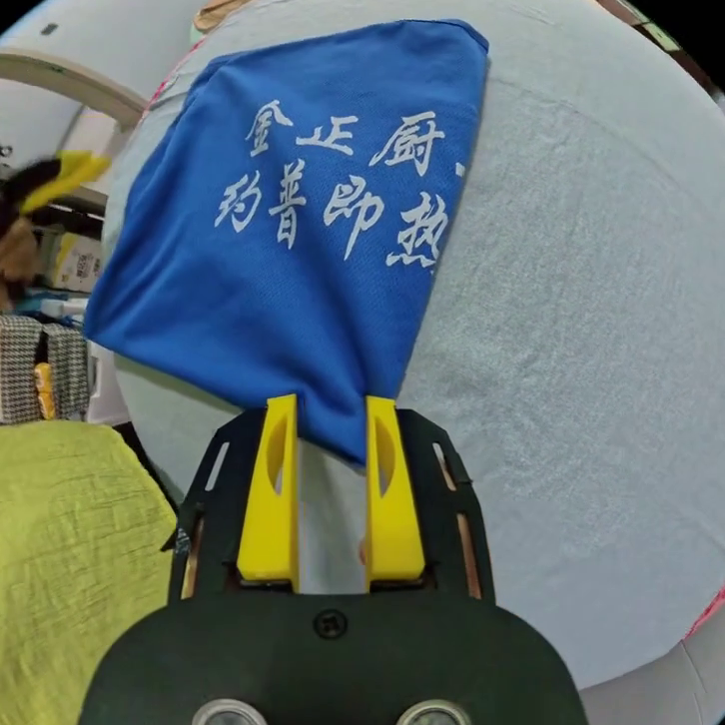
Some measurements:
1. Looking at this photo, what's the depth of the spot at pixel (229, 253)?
About 24.5 centimeters
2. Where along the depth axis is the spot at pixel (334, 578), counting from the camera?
About 23.6 centimeters
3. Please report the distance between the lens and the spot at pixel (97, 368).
About 92.9 centimeters
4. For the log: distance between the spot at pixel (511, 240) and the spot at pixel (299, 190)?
About 18.8 centimeters
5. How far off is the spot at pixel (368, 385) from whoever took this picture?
About 22.2 centimeters
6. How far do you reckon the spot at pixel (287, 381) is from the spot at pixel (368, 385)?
About 7.0 centimeters
